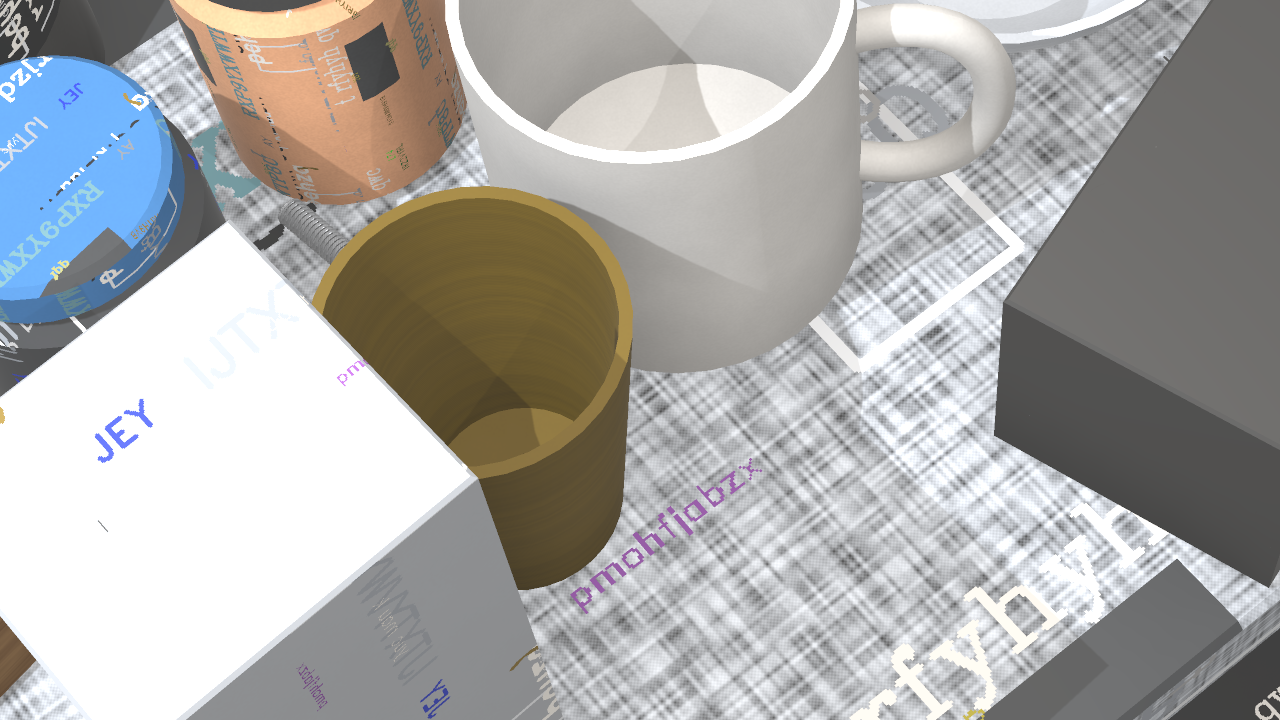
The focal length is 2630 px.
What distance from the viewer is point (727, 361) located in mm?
651

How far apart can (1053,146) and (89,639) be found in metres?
0.327

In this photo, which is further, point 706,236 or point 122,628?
point 706,236

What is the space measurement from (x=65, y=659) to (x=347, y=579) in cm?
4.8

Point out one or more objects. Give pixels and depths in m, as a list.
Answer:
- cup (502, 357): 0.630 m

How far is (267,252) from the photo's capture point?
680mm

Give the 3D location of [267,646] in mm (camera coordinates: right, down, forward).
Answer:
(-61, 47, 428)

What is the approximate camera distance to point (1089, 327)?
570 mm

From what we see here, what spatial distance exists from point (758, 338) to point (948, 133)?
0.068 m

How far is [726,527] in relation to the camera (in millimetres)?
633

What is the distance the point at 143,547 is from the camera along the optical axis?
1.436 feet

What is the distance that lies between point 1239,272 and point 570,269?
147 millimetres

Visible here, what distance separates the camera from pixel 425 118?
2.173 ft

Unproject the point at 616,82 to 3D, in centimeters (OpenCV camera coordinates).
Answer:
(-0.6, -7.3, 68.9)

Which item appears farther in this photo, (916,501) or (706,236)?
(916,501)

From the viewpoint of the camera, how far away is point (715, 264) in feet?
1.989

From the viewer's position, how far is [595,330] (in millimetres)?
597

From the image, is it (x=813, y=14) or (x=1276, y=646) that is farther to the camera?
(x=1276, y=646)
